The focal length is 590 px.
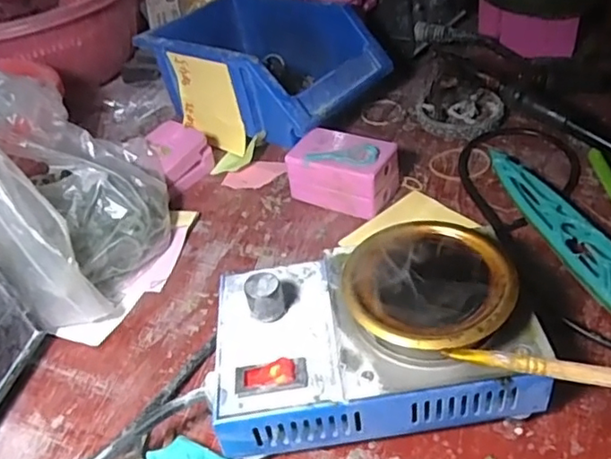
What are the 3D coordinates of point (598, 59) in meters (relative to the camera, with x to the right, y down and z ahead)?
(0.273, -0.158, 0.530)

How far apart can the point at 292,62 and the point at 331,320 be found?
1.069ft

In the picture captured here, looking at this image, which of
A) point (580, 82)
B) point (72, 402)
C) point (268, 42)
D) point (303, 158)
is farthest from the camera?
point (268, 42)

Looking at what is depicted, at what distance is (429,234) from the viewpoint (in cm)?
29.8

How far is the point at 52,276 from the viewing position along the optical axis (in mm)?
332

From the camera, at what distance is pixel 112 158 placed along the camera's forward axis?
0.42 m

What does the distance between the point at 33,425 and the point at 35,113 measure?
20.2 centimetres

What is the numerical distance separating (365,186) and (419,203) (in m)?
0.05

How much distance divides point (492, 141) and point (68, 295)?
0.32 m

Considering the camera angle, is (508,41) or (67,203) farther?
(508,41)

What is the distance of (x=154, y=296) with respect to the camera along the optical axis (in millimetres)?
376

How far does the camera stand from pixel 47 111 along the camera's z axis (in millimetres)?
410

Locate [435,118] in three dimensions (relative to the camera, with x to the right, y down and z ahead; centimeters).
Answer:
(10.8, -9.2, 48.0)

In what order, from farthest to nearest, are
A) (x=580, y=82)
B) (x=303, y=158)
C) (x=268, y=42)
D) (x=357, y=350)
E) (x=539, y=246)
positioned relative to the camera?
1. (x=268, y=42)
2. (x=580, y=82)
3. (x=303, y=158)
4. (x=539, y=246)
5. (x=357, y=350)

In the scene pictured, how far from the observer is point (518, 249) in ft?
1.19

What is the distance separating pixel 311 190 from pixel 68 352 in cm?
18.3

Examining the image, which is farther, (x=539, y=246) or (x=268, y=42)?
(x=268, y=42)

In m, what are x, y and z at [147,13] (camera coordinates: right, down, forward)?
(-0.160, -0.218, 0.598)

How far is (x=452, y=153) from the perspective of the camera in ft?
1.47

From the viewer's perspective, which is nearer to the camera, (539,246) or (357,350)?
(357,350)

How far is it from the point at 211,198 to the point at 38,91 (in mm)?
138

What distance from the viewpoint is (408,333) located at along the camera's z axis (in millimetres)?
251

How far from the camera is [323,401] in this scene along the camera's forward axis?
0.841 ft
